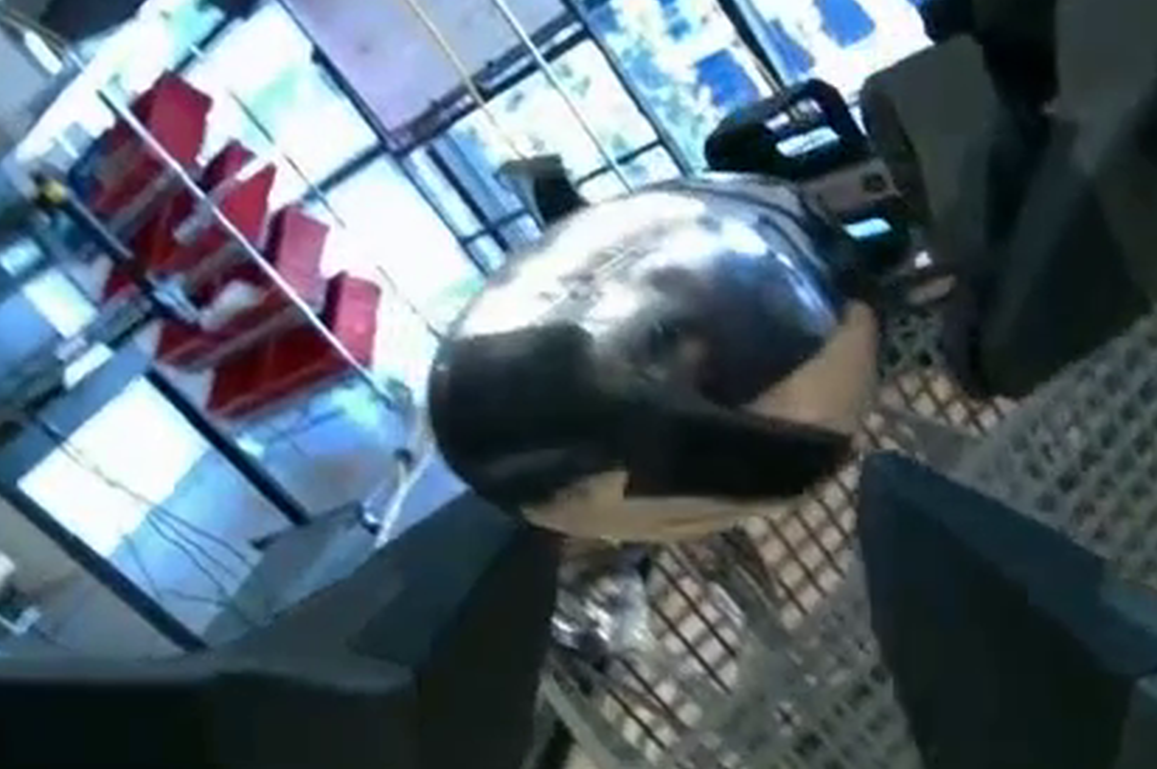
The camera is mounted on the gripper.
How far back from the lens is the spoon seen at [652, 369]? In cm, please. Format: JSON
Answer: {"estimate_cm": 8.8}
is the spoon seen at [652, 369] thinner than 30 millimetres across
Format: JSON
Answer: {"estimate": false}
